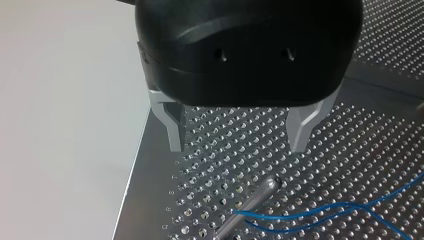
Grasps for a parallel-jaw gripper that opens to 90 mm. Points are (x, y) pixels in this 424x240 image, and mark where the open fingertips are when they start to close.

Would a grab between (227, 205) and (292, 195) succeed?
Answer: Yes

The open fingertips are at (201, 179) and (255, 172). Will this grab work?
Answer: No

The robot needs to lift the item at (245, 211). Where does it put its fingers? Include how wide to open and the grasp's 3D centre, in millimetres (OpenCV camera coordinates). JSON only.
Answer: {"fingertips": [[242, 182], [272, 215]], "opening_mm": 34, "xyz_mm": [33, 55, 240]}

